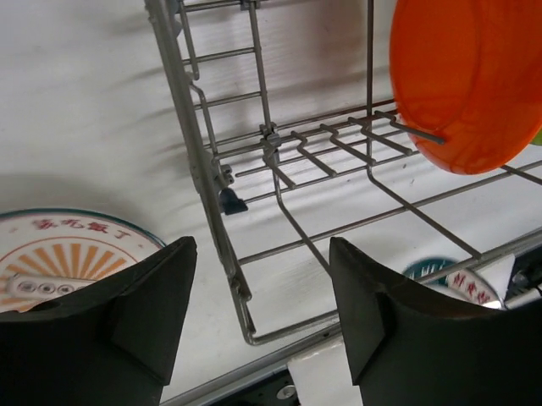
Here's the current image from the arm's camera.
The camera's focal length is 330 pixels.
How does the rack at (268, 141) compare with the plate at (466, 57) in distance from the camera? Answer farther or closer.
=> farther
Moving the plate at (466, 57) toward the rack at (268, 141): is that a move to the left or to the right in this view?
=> left
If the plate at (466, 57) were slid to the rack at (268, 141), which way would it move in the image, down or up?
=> down
